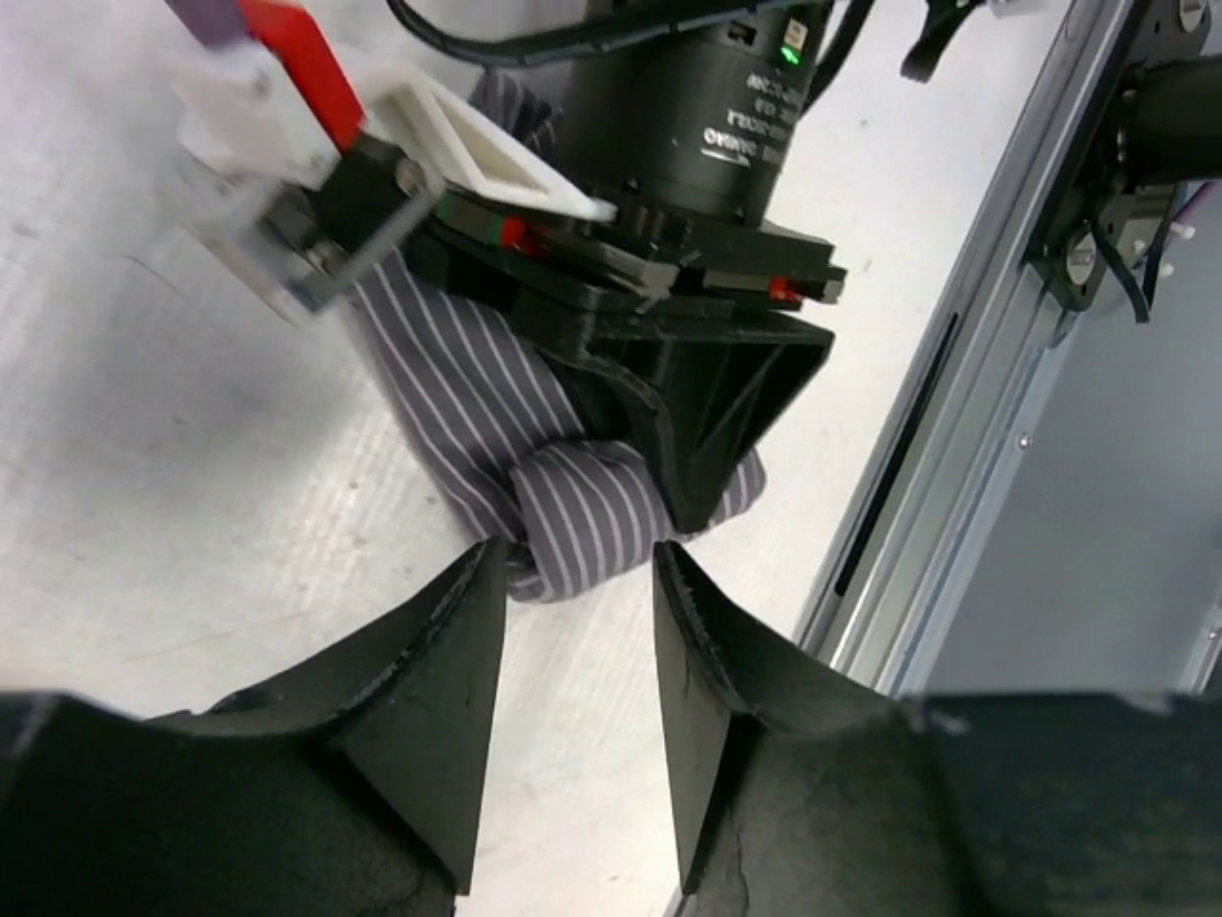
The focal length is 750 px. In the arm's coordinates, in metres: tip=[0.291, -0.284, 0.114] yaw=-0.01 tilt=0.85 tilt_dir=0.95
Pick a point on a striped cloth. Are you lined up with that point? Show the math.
Striped cloth: at (489, 419)
Where the gripper would land if lowered vertically: (414, 460)
Offset right in the image ~ 0.025 m
Offset up in the image ~ 0.011 m
Image right, in the arm's axes = (cos(yaw), sin(yaw)) = (cos(-0.01), sin(-0.01)) = (1.000, -0.010)
Image up, in the arm's axes = (-sin(yaw), cos(yaw)) = (0.010, 1.000)
Move = offset right * image right + offset up * image up = 0.025 * (1.000, -0.010) + 0.011 * (0.010, 1.000) = (0.025, 0.011) m
New position = tip + move = (0.291, -0.284) + (0.025, 0.011) = (0.316, -0.273) m
Length of the move = sqrt(0.025**2 + 0.011**2) = 0.027 m
Lined up (within 0.02 m)? 0.027 >= 0.02, so no
